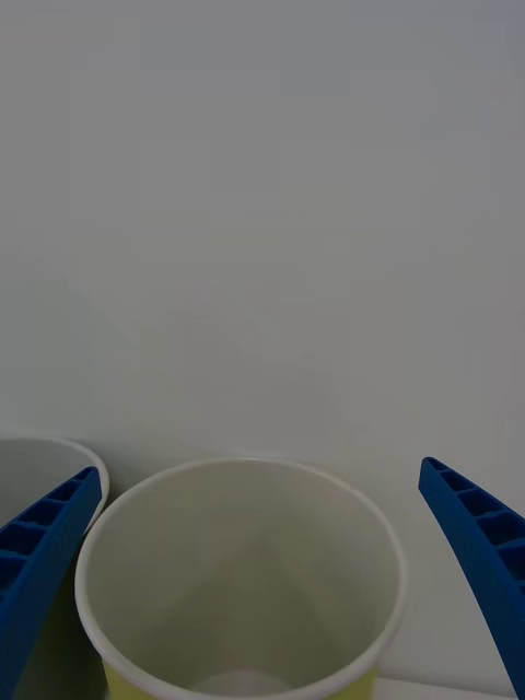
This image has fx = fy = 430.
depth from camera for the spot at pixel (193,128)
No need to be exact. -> 29 cm, roughly.
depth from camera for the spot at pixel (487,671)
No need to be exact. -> 41 cm, roughly.
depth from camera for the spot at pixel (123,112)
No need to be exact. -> 30 cm, roughly.
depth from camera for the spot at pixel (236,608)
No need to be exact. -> 38 cm, roughly.
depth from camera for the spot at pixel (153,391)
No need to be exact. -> 36 cm, roughly.
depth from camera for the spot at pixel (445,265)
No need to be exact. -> 30 cm, roughly.
